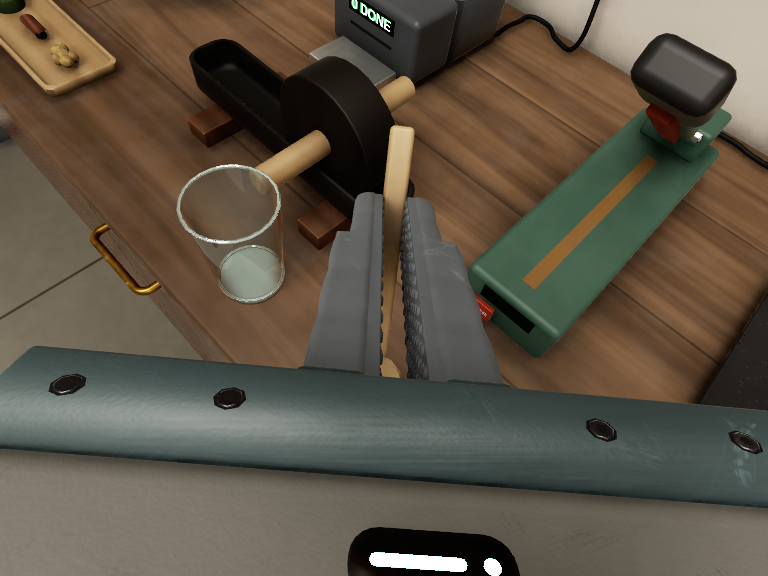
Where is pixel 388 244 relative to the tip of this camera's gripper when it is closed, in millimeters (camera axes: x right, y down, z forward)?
(-1, 10, -1)

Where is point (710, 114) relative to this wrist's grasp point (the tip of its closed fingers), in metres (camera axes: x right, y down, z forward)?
(0.160, -0.058, 0.030)

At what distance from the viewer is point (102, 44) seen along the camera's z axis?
1.802ft

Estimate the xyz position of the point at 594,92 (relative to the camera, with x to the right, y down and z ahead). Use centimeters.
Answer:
(26.0, -24.2, 58.2)

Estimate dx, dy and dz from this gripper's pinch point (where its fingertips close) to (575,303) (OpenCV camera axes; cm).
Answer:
(14.7, 4.1, 16.3)

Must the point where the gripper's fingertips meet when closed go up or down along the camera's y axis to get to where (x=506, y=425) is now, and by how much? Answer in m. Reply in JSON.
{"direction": "down", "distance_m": 0.051}

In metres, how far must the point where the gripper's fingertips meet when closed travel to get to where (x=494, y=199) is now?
0.303

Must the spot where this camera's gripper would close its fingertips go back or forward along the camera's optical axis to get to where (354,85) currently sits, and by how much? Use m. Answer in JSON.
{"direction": "forward", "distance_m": 0.143}

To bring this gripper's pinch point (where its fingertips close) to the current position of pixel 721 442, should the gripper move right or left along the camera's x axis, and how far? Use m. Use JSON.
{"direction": "right", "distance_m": 0.051}

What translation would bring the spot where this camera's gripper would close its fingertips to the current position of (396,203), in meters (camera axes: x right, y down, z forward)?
(0.002, -0.007, -0.007)

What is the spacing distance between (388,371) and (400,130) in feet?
0.358

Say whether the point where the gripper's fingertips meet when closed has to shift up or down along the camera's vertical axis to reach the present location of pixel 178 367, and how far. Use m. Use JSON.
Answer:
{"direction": "down", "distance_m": 0.042}

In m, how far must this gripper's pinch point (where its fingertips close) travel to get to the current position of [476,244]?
0.260

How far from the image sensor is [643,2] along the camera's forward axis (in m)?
0.552

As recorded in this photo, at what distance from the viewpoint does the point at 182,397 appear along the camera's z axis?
0.233ft

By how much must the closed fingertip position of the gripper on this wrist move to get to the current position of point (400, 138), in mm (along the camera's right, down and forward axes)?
(3, -32, -15)

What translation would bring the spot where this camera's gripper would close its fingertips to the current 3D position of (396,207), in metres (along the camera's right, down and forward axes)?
(0.002, -0.005, -0.006)

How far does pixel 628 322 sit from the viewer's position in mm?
423
